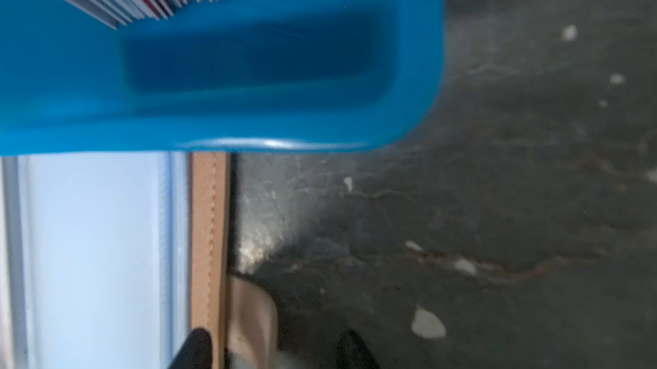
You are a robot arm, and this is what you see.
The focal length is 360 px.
If this photo were rotated a quarter turn anticlockwise, which part would the card holder @ 68,318 end up in, top or bottom? -> bottom
If the photo were rotated a quarter turn clockwise, would the card holder @ 68,318 end up nearer the bottom or top? -> top
